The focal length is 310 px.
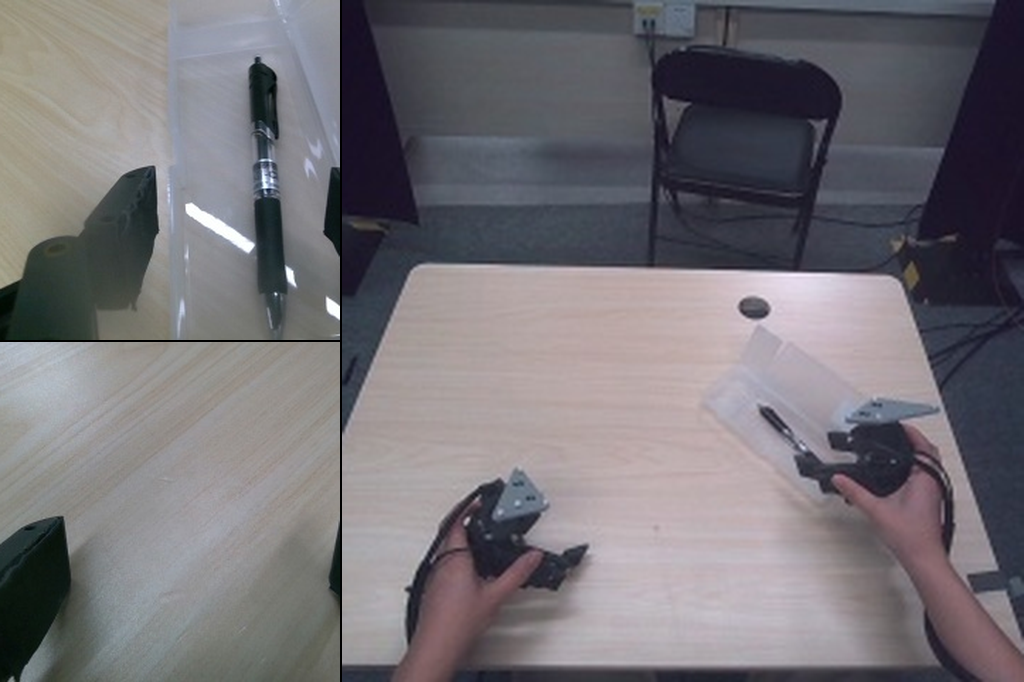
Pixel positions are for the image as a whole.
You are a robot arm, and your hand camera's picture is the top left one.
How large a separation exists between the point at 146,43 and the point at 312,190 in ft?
0.506

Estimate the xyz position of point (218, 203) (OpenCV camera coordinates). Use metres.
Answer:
(0.024, 0.016, 0.146)

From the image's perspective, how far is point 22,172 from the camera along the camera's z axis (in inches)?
7.17

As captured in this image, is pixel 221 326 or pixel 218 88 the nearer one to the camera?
pixel 221 326

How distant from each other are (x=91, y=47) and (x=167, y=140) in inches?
4.28

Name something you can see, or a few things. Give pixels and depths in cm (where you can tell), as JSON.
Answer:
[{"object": "open clear plastic case", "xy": [213, 135]}, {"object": "black click pen", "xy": [266, 184], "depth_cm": 13.5}]

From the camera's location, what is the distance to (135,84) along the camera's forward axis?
0.202m

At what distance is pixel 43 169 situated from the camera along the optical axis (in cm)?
18.0

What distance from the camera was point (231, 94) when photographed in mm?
180

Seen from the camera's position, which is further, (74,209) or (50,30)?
(50,30)

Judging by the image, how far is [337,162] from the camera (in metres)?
0.143

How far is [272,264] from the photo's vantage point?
12.0 cm

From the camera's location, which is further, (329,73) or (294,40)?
(294,40)

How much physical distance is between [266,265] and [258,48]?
14.2 cm

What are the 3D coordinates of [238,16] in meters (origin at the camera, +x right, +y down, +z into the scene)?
(0.050, -0.112, 0.218)

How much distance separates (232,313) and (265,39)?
0.560 ft

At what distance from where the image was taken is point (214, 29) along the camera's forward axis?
215 millimetres

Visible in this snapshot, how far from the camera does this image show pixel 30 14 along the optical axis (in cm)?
27.2
